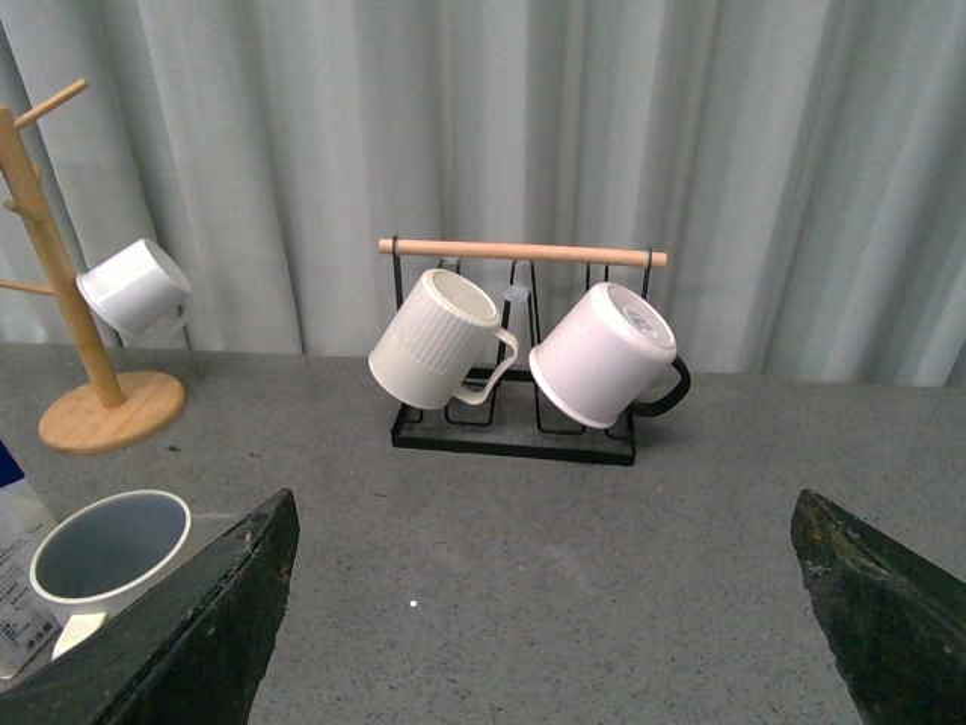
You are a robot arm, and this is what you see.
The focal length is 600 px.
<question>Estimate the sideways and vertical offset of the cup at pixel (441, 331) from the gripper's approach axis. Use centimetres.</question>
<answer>4.3 to the left and 14.3 down</answer>
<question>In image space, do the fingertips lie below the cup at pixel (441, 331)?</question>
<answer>yes</answer>
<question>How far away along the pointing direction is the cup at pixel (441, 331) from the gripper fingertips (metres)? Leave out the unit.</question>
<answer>0.352</answer>
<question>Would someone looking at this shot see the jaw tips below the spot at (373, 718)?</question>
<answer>no</answer>
